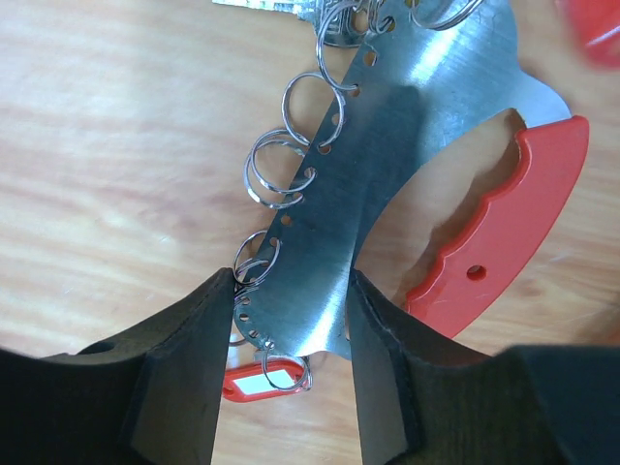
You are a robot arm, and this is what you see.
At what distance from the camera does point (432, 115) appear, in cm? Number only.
12.3
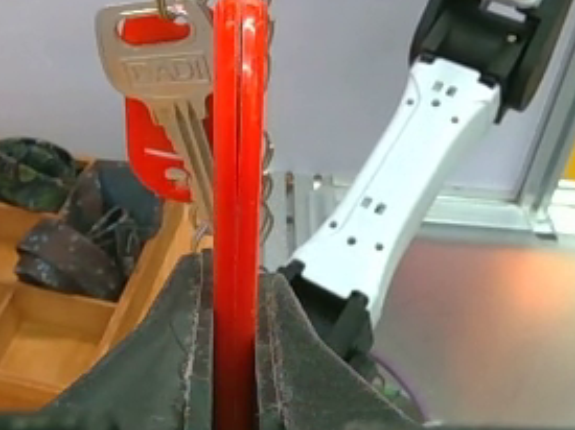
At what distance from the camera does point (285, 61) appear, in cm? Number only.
77.8
